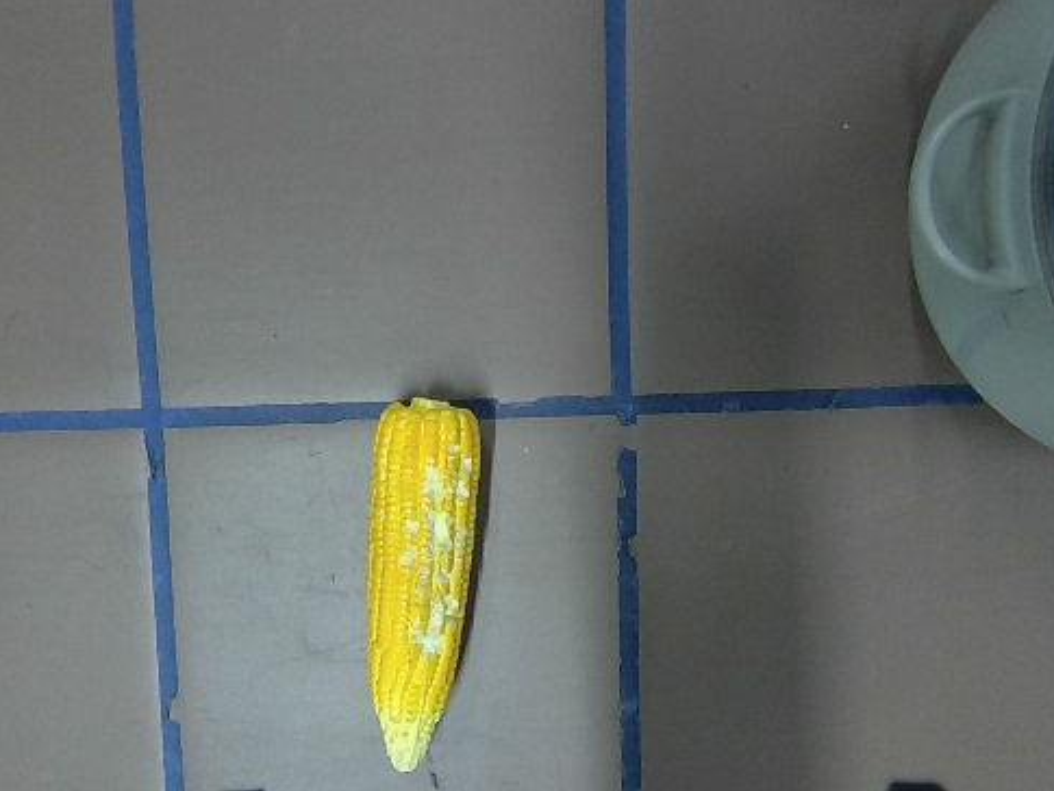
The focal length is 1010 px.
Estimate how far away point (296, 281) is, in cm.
50.0
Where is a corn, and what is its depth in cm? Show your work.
Location: (429, 440)
Opposite edges: (404, 770), (431, 400)
Size in pixels = √((431 − 404)² + (770 − 400)²) = 371 px
Physical size ≈ 18.2 cm
Depth = focal length × physical size / size in pixels = 1010 × 18.2 / 371 = 49.5 cm
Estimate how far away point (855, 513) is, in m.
0.502
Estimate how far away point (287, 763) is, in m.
0.527
